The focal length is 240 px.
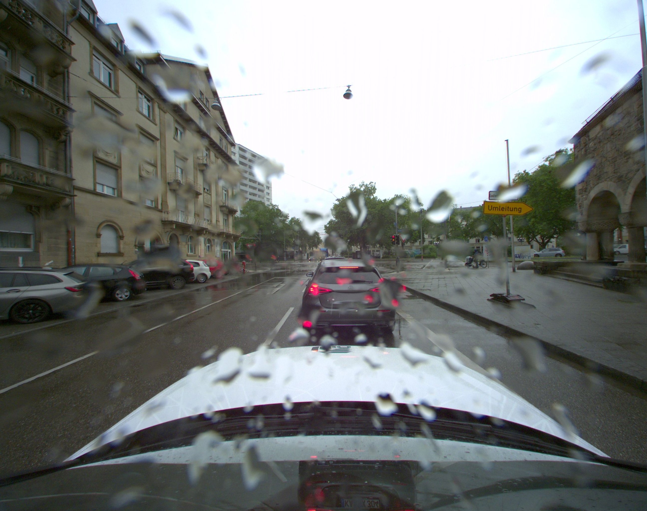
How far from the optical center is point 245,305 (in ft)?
25.4

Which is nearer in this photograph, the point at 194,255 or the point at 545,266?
the point at 545,266

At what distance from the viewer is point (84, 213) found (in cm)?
1407

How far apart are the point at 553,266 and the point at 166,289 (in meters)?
19.5

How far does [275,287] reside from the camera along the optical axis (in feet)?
39.9

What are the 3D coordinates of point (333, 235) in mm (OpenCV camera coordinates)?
(1477, -4934, 66184)

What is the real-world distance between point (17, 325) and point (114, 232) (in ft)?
39.3

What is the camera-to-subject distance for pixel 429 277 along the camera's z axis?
13677mm

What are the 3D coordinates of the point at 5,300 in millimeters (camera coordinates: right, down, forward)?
(-8363, 1174, 6270)

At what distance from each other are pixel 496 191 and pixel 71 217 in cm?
1989

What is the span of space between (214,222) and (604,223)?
108 feet

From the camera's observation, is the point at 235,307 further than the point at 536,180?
Yes

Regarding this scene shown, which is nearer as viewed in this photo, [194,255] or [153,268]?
[153,268]

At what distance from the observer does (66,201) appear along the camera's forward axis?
1225cm

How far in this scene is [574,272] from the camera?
1015 centimetres

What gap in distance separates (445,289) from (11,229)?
62.7 ft

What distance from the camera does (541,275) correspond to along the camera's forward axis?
11.5m

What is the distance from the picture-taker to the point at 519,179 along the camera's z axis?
21.0ft

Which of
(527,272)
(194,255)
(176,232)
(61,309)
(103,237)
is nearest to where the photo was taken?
(61,309)

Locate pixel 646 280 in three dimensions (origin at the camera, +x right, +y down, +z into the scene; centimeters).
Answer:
(833, 68, 633)

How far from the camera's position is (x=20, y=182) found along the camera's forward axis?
1039 cm

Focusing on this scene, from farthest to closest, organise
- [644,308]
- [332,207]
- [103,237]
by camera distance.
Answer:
1. [332,207]
2. [103,237]
3. [644,308]

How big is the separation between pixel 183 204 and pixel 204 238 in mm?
4594
